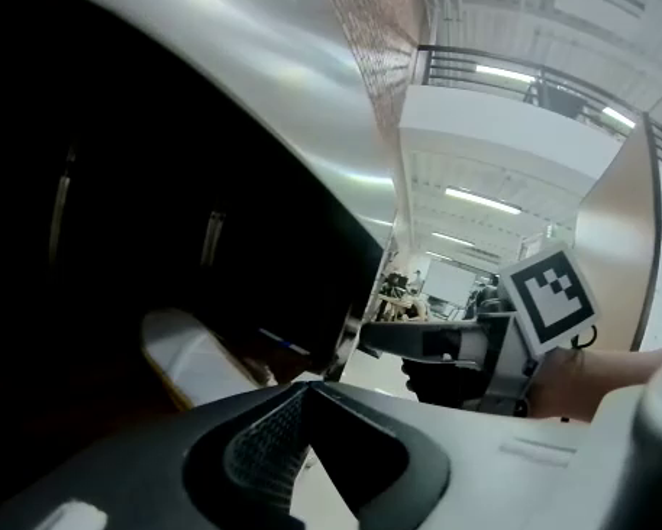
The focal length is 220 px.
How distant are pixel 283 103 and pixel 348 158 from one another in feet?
0.223

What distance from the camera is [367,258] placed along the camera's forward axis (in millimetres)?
381

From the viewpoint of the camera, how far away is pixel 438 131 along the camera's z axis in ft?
6.996

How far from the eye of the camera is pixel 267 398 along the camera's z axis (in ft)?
0.268

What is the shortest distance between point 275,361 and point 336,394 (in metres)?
0.310

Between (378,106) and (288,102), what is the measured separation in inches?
78.48

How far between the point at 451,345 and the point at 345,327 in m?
0.251

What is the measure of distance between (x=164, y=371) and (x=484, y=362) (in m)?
0.319

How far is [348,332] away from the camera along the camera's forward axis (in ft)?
1.293

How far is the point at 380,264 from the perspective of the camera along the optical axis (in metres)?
0.375

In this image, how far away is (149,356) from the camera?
205 millimetres

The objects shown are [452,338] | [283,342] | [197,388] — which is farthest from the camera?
[283,342]

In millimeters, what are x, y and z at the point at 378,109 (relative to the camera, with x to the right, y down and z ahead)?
(415, -1274, 1609)

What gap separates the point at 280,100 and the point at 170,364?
282 mm

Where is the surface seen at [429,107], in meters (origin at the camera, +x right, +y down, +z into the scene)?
(1.165, -1.806, 2.181)

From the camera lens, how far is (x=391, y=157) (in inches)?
93.32

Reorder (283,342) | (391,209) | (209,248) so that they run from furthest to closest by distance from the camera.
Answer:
(209,248) → (283,342) → (391,209)

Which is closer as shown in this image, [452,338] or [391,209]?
[452,338]

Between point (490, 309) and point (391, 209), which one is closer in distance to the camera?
point (490, 309)

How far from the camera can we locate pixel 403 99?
88.57 inches

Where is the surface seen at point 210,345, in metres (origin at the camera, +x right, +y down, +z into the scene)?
(-0.162, 0.109, 0.257)

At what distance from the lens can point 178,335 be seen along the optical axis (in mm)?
248

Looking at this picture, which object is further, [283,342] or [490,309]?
[283,342]
